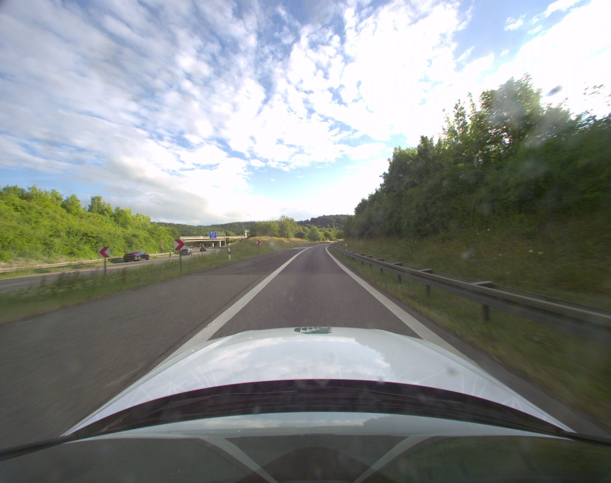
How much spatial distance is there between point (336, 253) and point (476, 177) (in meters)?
14.4

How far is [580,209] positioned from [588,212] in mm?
291

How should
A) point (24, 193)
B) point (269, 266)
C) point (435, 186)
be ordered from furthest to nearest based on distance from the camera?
point (24, 193)
point (435, 186)
point (269, 266)

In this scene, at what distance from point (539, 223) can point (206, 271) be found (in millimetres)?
15187

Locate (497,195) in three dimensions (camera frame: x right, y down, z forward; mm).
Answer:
(8668, -2046, 10554)

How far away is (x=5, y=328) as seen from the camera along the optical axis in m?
4.22

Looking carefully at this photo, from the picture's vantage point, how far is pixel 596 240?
21.7 ft

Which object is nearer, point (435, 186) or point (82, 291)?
point (82, 291)

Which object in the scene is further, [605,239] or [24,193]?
[24,193]

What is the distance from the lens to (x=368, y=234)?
113ft

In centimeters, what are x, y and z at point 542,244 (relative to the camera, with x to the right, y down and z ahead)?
(811, 16, 796)

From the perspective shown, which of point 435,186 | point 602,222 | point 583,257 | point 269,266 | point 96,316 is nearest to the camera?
point 96,316

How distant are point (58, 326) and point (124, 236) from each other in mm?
58596

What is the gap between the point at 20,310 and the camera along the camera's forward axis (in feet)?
16.1

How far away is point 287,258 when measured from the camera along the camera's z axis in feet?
65.3

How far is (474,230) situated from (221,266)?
14.9 metres

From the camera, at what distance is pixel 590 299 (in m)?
4.82

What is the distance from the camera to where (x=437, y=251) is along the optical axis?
1246 cm

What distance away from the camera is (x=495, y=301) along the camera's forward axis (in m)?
3.60

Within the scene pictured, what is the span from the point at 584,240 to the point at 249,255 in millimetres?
22245

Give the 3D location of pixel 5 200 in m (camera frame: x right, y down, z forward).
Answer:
(-44.15, -5.66, 33.16)

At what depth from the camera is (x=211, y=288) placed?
24.9 ft

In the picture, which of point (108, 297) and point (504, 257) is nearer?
point (108, 297)
